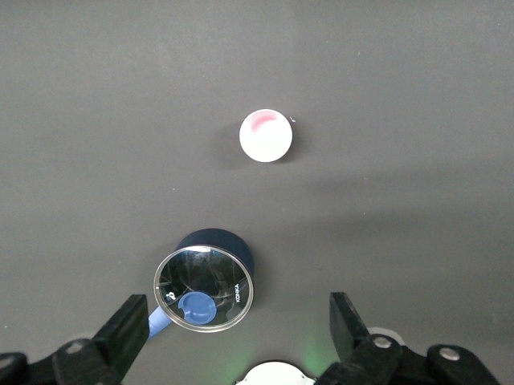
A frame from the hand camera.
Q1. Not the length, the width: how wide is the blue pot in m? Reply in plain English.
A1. Close to 0.167 m.

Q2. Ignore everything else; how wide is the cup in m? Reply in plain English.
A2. About 0.078 m.

